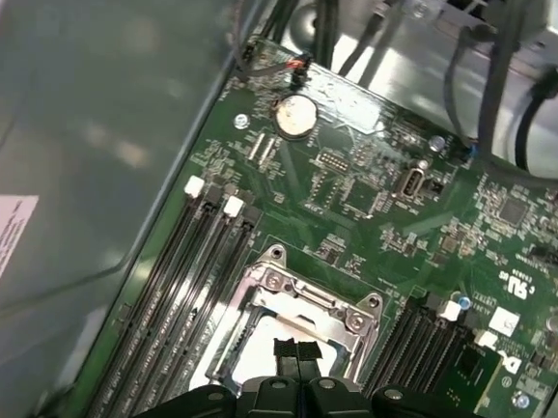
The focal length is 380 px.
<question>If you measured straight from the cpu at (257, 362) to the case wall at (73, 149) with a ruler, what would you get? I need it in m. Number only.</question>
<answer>0.136</answer>
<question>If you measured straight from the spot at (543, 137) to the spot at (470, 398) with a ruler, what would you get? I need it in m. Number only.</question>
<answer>0.147</answer>
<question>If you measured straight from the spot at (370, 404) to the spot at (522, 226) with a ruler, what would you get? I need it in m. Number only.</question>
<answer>0.147</answer>
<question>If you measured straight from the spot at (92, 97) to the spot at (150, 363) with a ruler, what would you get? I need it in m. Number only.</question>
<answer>0.149</answer>
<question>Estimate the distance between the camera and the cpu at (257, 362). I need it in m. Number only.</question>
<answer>0.190</answer>
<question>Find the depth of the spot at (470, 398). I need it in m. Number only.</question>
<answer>0.171</answer>
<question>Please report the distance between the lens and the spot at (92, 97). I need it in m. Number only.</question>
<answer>0.096</answer>
